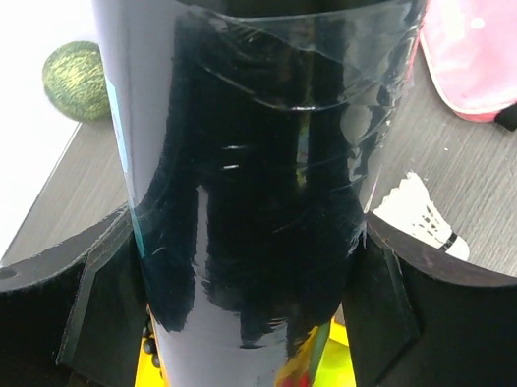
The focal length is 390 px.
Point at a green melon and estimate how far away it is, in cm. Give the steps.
Location: (74, 84)
Endpoints: (67, 44), (81, 121)
Apparent span = sqrt((81 - 67)^2 + (121 - 44)^2) = 78 px
Real span: about 10.9 cm
Depth = focal length * real span / apparent span = 390 * 10.9 / 78 = 54.5 cm
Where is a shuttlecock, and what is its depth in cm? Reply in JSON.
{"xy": [406, 209], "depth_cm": 33.7}
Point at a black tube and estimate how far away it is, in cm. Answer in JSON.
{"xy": [251, 126], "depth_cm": 6.7}
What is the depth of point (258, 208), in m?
0.08
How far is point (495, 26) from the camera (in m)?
0.36
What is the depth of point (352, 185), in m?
0.08
